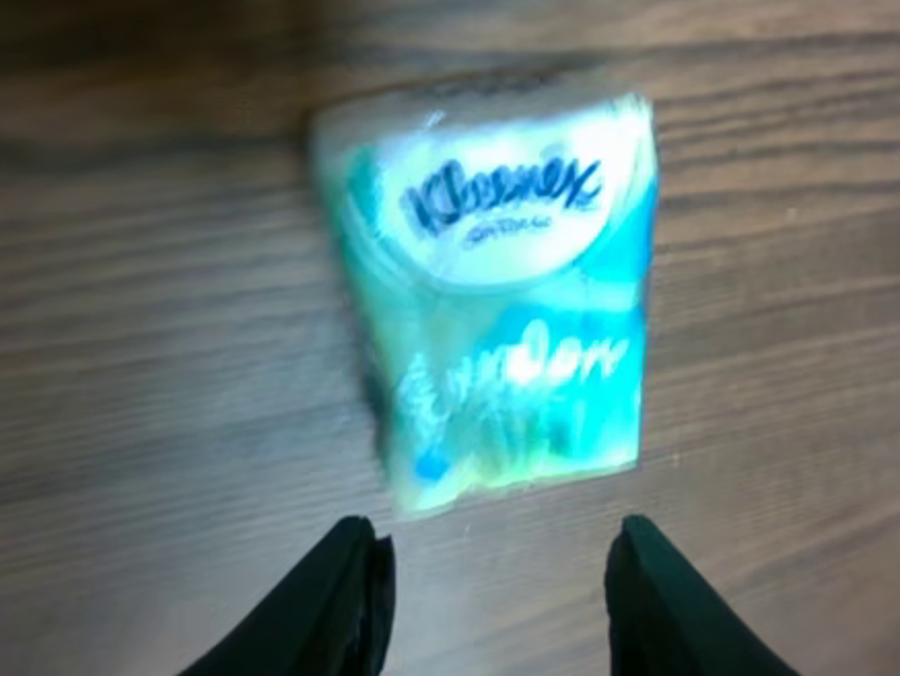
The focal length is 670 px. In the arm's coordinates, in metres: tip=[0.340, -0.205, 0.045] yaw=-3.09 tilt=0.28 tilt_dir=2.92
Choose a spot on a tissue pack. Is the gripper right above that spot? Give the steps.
Tissue pack: at (495, 295)
Going straight down, the gripper lands at: (434, 444)
Offset right in the picture ≈ 0.010 m
Offset up in the picture ≈ 0.027 m
Picture right, in the arm's axes = (cos(yaw), sin(yaw)) = (cos(-3.09), sin(-3.09)) = (-0.999, -0.052)
Picture up, in the arm's axes = (-sin(yaw), cos(yaw)) = (0.052, -0.999)
Move = offset right × picture right + offset up × picture up = 0.010 × (-0.999, -0.052) + 0.027 × (0.052, -0.999) = (-0.009, -0.027) m
New position = tip + move = (0.340, -0.205) + (-0.009, -0.027) = (0.331, -0.232) m
Length of the move = √((-0.009)² + (-0.027)²) = 0.028 m
Lined up (within 0.02 m)? 0.028 ≥ 0.02, so no
